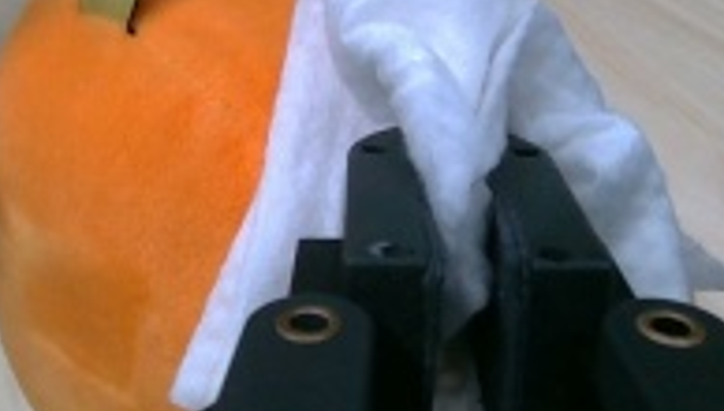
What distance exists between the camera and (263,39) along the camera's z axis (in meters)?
0.122

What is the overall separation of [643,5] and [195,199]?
0.204 metres

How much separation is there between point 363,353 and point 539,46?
66 millimetres

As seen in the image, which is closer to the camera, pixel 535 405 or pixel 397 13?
pixel 535 405

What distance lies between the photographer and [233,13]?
128 millimetres

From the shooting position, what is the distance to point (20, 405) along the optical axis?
8.71 inches

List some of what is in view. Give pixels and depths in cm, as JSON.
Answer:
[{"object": "white wipe", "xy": [449, 39], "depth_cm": 10.7}]

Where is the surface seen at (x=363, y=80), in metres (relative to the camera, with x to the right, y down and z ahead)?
(0.000, -0.017, 0.110)

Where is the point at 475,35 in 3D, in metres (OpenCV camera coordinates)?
(0.015, -0.023, 0.107)

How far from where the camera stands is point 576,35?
0.856 feet

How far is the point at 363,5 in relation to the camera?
11.1 centimetres

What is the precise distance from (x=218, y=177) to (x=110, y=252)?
0.060 feet

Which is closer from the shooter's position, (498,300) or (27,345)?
(498,300)

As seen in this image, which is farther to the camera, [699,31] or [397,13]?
[699,31]

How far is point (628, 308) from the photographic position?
0.071 metres

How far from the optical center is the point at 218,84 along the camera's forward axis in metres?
0.115

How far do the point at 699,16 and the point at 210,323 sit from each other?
21.2 cm

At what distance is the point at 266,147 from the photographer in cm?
11.0
